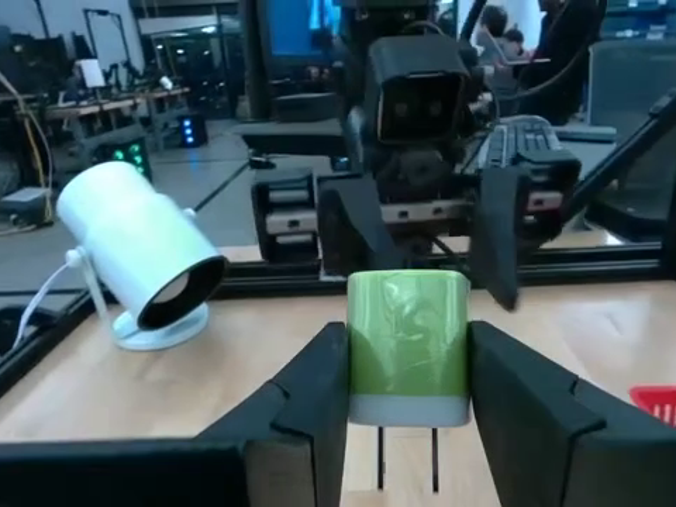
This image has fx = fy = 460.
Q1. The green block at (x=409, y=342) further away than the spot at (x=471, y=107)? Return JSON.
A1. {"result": false}

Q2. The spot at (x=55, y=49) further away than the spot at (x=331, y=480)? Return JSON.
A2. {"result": true}

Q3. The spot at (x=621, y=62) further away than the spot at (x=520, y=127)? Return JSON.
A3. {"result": true}

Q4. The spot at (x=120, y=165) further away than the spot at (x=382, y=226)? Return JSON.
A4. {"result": true}

